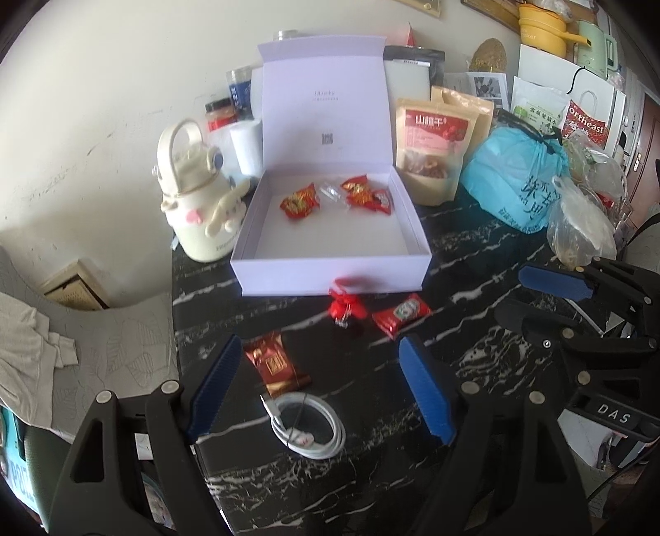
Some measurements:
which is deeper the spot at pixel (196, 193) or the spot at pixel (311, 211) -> the spot at pixel (311, 211)
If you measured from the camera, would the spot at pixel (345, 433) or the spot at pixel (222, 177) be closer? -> the spot at pixel (345, 433)
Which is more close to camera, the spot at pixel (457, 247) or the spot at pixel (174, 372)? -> the spot at pixel (457, 247)
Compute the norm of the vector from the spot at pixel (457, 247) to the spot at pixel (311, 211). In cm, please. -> 23.4 centimetres
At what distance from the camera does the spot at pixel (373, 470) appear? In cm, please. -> 16.4 centimetres
